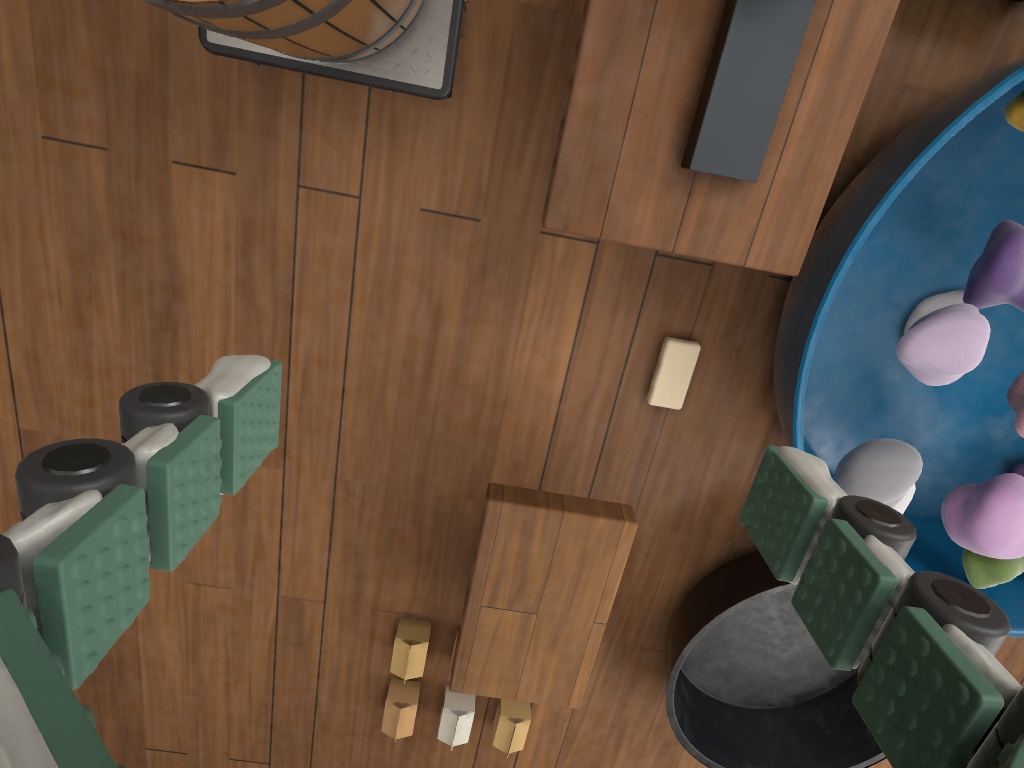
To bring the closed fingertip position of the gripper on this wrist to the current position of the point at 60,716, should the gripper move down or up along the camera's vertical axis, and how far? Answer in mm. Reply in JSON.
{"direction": "down", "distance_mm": 17}

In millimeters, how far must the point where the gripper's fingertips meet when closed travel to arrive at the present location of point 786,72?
1064

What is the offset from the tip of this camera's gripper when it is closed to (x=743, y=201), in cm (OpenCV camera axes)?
(41.8, -34.6, 96.0)

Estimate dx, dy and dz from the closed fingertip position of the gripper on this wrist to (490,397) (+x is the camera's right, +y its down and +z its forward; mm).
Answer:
(-58, 21, 1439)

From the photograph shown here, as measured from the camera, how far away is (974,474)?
5.433ft

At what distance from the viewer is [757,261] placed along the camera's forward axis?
115.1 cm

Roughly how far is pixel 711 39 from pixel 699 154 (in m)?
0.19

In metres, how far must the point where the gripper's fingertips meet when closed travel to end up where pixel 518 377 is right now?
1.42

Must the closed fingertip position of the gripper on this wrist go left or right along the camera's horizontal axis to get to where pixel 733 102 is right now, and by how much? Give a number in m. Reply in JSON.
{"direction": "right", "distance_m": 0.357}

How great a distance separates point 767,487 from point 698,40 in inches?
42.44

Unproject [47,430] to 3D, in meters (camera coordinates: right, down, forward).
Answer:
(-1.236, 0.124, 1.625)

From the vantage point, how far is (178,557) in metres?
0.10

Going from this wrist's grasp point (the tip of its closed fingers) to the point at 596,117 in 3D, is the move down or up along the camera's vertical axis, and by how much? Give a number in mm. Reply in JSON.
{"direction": "up", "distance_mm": 475}

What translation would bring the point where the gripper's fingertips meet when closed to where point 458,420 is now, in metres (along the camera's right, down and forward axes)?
(-0.144, 0.082, 1.465)

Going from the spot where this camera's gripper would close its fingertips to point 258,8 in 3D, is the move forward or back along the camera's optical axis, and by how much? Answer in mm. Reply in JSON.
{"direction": "forward", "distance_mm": 493}

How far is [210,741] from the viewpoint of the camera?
2.08 meters

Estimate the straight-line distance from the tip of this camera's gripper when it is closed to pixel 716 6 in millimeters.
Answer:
1100

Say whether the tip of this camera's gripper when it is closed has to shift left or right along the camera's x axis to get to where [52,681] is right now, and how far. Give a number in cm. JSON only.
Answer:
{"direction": "left", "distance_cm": 4.8}

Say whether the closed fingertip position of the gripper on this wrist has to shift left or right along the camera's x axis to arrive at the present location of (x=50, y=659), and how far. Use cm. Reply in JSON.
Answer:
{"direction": "left", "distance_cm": 5.0}

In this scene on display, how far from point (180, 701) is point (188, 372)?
47.07 inches
